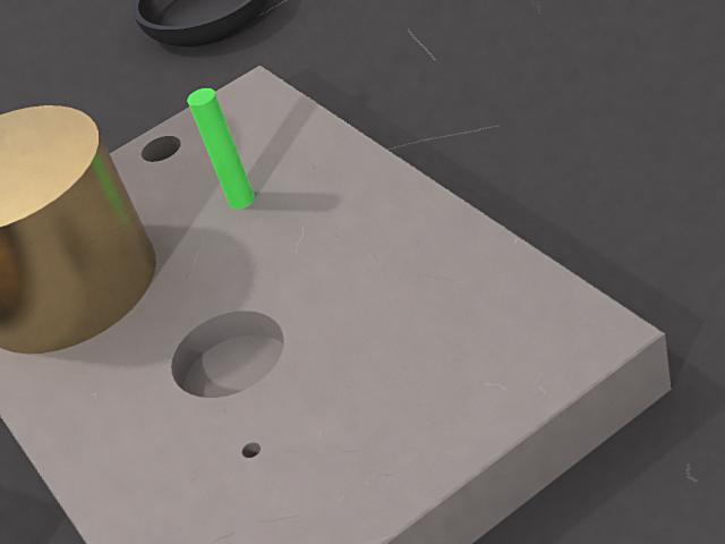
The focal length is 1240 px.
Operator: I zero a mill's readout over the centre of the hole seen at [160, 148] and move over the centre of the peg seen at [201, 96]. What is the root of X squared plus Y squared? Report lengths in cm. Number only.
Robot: 4.5
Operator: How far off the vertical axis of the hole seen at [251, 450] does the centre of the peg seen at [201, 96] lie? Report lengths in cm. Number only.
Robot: 9.5
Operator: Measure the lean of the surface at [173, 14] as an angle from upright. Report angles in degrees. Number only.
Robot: 90
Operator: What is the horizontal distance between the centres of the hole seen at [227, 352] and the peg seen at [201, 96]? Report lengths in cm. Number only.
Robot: 6.2
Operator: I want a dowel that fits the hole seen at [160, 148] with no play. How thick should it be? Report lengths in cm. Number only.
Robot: 1.3
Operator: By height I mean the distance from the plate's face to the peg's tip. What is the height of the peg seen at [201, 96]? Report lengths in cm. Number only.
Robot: 3.7
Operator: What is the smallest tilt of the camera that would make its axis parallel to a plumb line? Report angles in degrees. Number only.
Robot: 49
